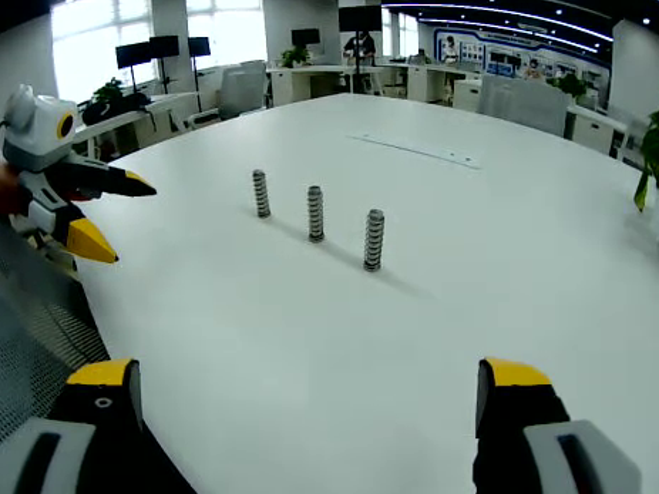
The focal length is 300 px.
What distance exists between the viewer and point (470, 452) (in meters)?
0.137

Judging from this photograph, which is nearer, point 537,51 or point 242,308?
point 242,308

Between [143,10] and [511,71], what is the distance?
7.590m

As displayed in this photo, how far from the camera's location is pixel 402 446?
14.7 centimetres

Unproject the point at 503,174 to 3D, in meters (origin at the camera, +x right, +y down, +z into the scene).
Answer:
(0.318, -0.124, 0.467)

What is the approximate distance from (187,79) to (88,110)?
3098 mm

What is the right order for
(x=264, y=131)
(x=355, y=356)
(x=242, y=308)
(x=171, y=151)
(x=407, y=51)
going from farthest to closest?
(x=407, y=51) → (x=264, y=131) → (x=171, y=151) → (x=242, y=308) → (x=355, y=356)

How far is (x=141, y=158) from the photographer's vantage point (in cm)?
60.2

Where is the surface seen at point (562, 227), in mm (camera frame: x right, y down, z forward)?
(330, -19, 326)

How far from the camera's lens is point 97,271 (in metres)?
0.269

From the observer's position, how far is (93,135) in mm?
1425

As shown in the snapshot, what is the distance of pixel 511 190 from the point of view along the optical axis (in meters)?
0.417

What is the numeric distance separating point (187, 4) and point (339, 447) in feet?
18.389

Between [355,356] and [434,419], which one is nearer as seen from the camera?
[434,419]

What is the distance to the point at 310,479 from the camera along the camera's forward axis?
13.2 cm

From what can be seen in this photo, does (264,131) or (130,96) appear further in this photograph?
(130,96)

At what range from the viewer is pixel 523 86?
3.268 feet

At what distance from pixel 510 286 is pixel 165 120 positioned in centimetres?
293.2

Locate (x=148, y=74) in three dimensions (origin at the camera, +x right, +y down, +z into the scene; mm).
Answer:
(-2787, -2634, 3439)

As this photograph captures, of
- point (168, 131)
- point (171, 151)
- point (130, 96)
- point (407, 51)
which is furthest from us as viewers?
point (407, 51)

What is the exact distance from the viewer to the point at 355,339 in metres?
0.216

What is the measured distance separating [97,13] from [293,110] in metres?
4.537

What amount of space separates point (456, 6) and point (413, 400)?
769.6 cm
